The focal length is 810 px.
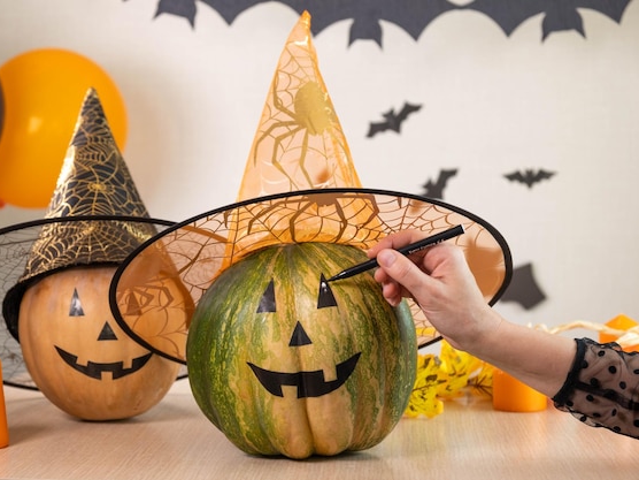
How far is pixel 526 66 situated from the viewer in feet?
9.95

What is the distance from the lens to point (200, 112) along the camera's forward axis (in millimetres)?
3108

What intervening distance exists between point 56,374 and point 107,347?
0.08 m

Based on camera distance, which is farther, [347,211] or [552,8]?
[552,8]

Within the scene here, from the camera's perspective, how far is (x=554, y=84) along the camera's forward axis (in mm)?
3027

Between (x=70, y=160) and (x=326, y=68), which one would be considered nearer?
(x=70, y=160)

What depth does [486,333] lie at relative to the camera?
2.57 feet

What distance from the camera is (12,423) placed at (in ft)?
3.61

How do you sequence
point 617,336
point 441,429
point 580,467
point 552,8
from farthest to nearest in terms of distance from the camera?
1. point 552,8
2. point 617,336
3. point 441,429
4. point 580,467

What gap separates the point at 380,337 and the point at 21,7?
275 centimetres

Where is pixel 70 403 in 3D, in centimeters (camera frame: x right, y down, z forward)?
(-34, 22, 109)

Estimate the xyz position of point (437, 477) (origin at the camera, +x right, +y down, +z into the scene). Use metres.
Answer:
(0.11, 0.23, 0.78)

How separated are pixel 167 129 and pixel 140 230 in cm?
207

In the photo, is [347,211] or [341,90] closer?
[347,211]

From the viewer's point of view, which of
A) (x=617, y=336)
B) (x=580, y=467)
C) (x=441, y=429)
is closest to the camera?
(x=580, y=467)

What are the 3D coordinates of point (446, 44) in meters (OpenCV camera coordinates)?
(0.48, -0.73, 3.04)

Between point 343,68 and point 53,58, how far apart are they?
3.46ft

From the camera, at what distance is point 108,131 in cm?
120

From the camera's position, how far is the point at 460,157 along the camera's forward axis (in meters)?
3.06

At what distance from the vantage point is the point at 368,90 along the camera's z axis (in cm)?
307

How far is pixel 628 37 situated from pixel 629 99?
23 centimetres

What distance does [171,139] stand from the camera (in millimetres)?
3114

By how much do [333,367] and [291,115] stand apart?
30 cm
